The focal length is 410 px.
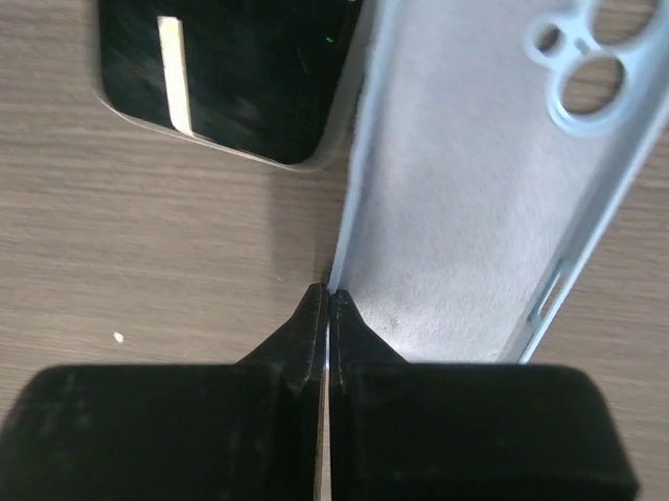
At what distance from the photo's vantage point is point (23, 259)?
15.8cm

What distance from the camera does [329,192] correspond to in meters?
0.134

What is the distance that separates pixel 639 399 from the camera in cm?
17.3

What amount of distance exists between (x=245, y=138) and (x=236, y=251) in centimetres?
4.5

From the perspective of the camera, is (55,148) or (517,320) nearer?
(55,148)

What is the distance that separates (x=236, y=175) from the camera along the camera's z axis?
0.133 m

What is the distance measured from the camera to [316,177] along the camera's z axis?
5.17 inches

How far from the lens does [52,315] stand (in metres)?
0.173

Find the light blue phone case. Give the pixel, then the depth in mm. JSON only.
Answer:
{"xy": [491, 188], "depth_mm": 127}

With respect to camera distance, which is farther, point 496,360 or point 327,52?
point 496,360

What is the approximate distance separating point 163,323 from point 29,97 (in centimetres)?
9.2

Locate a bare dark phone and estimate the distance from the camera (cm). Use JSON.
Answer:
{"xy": [230, 73], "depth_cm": 10.9}

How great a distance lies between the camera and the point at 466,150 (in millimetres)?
122

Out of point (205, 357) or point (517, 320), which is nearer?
point (517, 320)

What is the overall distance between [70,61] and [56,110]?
17 mm

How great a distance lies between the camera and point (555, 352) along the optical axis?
6.39 inches

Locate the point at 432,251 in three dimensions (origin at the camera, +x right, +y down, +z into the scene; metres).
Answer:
(0.033, 0.000, 0.141)

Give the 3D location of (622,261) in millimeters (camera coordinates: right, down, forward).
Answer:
(98, 4, 138)
